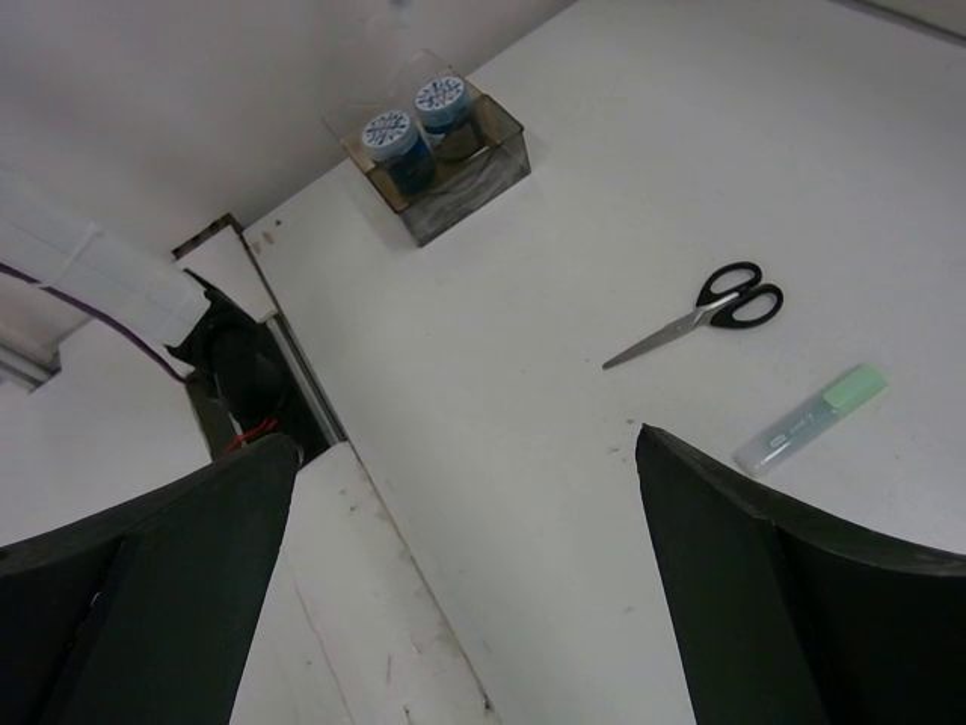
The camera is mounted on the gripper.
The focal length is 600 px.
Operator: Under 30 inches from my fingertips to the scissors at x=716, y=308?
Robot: Yes.
